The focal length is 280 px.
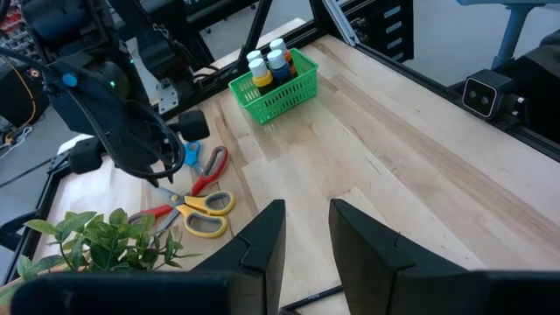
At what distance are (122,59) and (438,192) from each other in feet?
1.292

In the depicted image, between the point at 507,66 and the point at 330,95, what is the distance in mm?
465

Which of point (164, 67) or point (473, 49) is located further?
point (473, 49)

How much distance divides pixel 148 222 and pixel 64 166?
19.79 inches

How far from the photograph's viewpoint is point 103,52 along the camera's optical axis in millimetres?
303

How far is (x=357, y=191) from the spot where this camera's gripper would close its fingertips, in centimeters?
26.9

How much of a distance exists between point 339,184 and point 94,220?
282 mm

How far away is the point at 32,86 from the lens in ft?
11.766

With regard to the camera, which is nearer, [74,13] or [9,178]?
[74,13]

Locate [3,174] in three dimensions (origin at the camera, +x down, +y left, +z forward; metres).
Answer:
(0.154, 2.985, 3.001)

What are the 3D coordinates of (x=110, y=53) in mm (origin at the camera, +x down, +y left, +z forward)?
(-117, 189, 309)

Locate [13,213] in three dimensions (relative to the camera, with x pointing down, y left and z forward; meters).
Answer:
(0.452, 2.298, 2.400)

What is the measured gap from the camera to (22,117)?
3587 mm

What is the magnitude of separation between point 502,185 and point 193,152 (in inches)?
18.33

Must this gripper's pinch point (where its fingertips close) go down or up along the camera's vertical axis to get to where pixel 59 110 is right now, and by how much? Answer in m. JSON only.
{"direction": "up", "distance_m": 0.068}

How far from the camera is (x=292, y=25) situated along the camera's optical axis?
31.00 inches

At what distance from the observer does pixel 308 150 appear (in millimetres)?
443

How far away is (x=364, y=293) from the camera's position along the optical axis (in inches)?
2.90

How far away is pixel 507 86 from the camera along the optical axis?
0.326 metres

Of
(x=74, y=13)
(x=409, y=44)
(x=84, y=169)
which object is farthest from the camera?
(x=409, y=44)

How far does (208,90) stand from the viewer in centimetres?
66.4

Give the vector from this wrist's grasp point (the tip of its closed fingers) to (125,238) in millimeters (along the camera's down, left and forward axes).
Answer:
(56, 160, 160)

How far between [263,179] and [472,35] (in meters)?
1.958

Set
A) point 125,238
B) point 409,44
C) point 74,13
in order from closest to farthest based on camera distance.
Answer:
1. point 125,238
2. point 74,13
3. point 409,44

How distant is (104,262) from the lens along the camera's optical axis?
259mm

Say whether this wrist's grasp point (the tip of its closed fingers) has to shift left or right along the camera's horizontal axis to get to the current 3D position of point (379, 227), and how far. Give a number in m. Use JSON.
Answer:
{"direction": "right", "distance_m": 0.017}

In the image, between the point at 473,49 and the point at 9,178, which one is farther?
the point at 9,178
